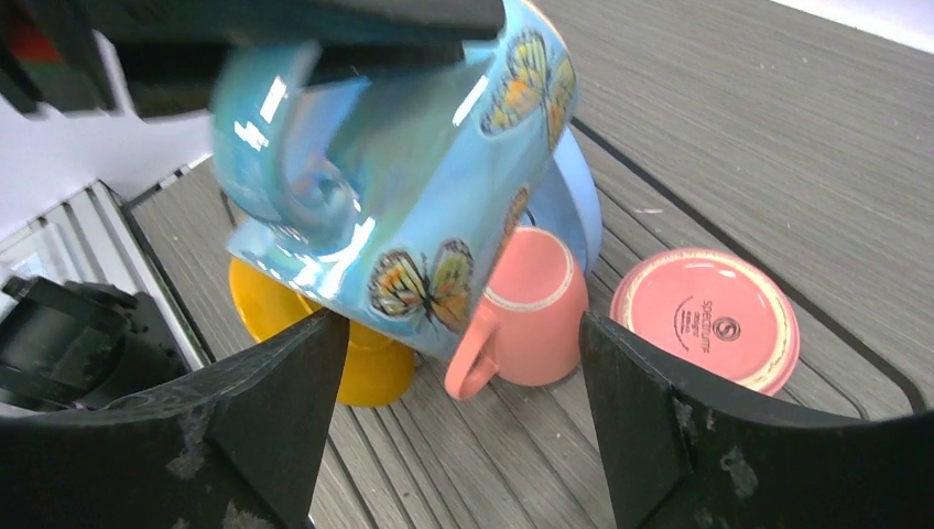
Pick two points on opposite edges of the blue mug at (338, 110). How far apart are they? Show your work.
Actual span ≈ 8.8 cm
Opposite edges: (231, 57), (526, 204)
Span in pixels = √((526 − 231)² + (204 − 57)²) = 330 px
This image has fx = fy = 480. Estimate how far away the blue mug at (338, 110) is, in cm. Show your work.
Distance = focal length × actual span / span in pixels = 480 × 8.8 / 330 = 12.8 cm
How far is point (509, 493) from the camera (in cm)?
33.2
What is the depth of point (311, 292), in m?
0.12
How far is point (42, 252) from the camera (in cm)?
52.9
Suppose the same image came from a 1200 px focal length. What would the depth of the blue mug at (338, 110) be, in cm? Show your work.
Distance = focal length × actual span / span in pixels = 1200 × 8.8 / 330 = 32.0 cm
